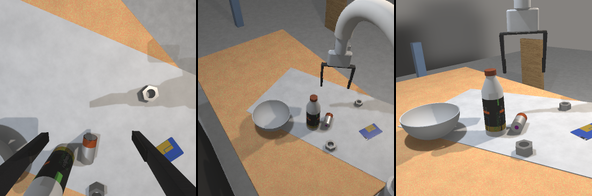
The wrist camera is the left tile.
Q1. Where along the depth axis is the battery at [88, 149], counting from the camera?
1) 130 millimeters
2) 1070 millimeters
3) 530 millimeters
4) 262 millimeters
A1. 4)

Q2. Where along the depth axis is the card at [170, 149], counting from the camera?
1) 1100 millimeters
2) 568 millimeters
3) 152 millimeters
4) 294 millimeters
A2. 4)

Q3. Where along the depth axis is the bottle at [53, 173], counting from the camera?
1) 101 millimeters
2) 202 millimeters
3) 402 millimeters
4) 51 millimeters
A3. 2)

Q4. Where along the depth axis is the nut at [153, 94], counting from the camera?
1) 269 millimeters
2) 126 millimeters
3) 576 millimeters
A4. 1)

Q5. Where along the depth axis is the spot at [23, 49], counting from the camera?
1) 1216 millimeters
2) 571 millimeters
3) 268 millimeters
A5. 3)

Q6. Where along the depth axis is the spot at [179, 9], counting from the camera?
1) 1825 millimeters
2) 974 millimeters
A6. 2)

